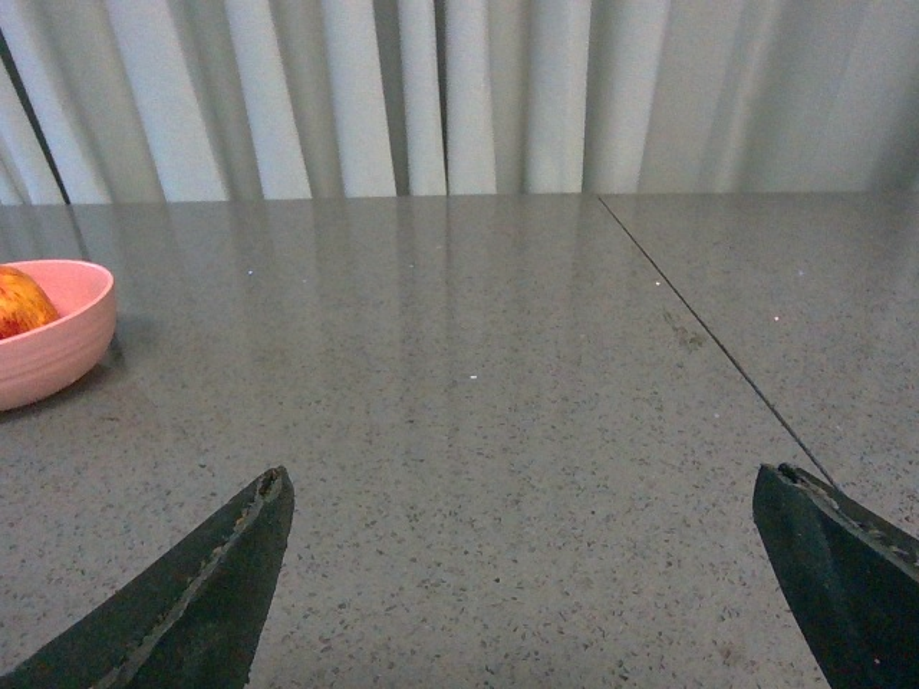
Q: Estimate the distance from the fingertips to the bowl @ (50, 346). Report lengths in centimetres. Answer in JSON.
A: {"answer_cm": 30.1}
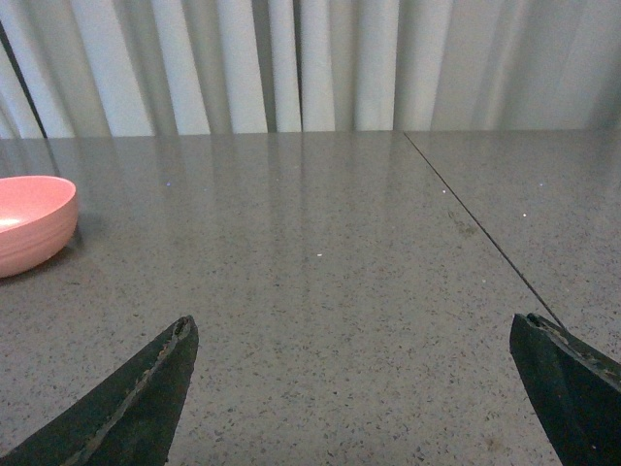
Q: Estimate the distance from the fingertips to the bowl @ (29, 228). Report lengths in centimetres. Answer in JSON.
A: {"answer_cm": 29.7}
